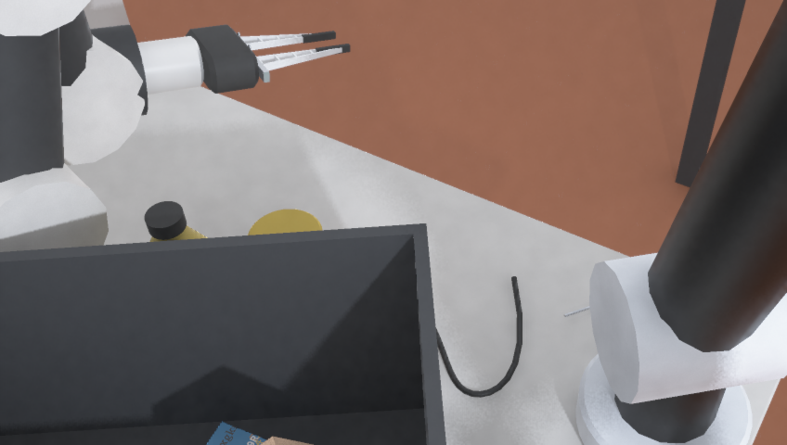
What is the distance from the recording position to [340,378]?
72.7cm

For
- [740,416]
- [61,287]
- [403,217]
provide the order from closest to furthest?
[61,287] → [740,416] → [403,217]

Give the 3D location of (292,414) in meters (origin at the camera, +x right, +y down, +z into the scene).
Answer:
(-0.087, 0.166, 0.762)

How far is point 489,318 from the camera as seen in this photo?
83.1 centimetres

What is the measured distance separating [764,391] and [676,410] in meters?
0.15

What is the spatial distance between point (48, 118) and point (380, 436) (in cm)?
36.6

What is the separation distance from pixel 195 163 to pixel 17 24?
0.44 metres

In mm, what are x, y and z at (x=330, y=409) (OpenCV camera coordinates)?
(-54, 160, 758)

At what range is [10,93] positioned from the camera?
24.40 inches

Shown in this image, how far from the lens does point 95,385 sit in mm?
721

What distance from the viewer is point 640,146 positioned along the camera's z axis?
2382 mm

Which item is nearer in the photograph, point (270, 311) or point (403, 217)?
point (270, 311)

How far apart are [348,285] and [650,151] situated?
6.172 feet

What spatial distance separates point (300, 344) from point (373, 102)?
1.95 m

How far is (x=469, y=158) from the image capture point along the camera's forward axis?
2.39 meters

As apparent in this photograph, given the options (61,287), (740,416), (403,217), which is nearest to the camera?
(61,287)

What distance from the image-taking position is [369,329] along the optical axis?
68.2cm

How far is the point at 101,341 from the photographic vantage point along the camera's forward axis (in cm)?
68.1

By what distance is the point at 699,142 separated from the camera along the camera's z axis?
2.15 m

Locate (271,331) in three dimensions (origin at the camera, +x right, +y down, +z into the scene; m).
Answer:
(-0.094, 0.084, 0.679)

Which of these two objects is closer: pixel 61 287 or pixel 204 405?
pixel 61 287

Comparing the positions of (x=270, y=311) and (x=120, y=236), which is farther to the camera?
(x=120, y=236)

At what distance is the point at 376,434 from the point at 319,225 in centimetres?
18.3
